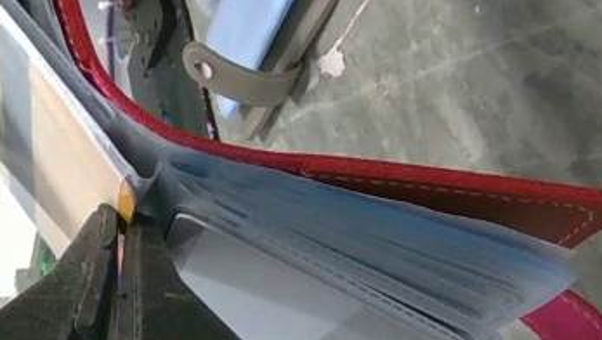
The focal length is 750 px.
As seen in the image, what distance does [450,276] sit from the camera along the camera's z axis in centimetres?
13.8

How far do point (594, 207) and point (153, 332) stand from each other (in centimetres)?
9.1

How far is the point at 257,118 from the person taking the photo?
0.365 metres

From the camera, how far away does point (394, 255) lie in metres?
0.137

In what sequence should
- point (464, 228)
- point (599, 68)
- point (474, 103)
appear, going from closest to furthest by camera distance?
point (464, 228), point (599, 68), point (474, 103)

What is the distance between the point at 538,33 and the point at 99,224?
0.452ft

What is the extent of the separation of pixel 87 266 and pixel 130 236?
0.019m

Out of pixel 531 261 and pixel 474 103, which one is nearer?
pixel 531 261

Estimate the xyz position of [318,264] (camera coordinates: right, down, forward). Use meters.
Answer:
(0.002, 0.016, 0.136)

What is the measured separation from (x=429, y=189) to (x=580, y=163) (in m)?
0.083

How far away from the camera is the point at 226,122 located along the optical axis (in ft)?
1.365

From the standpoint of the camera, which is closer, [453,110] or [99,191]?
[99,191]

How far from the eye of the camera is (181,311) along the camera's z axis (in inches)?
3.63

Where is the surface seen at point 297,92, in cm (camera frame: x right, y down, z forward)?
(-0.3, -3.5, 34.2)

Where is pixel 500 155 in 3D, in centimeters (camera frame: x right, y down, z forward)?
(5.5, -0.5, 23.0)

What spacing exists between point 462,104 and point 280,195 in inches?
4.90

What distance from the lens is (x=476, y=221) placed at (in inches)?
5.57

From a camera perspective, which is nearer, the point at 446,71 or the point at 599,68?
the point at 599,68

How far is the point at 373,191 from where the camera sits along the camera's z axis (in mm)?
137

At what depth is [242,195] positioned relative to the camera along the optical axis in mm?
132

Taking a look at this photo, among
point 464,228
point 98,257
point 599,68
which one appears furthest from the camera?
point 599,68

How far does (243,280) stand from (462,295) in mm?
38

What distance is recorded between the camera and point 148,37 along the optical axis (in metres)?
0.515
